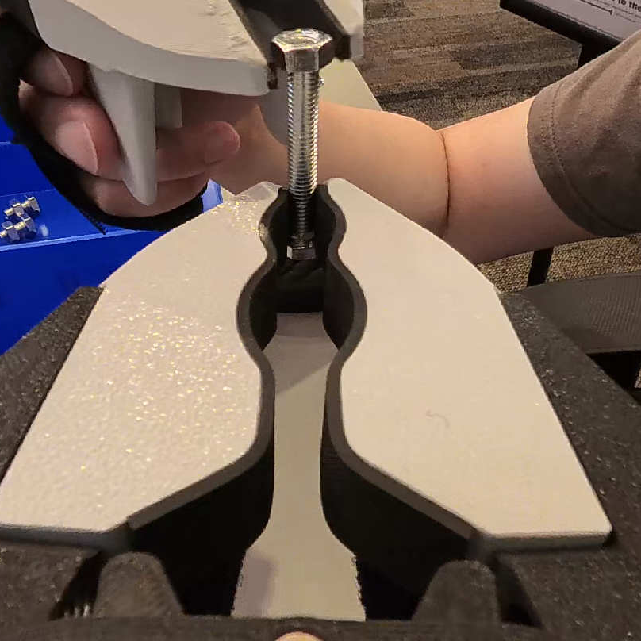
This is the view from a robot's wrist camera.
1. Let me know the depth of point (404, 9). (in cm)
253
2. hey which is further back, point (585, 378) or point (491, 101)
point (491, 101)
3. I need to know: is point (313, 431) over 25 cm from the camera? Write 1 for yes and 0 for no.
1
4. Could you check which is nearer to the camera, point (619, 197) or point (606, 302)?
point (619, 197)
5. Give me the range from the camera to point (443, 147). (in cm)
41
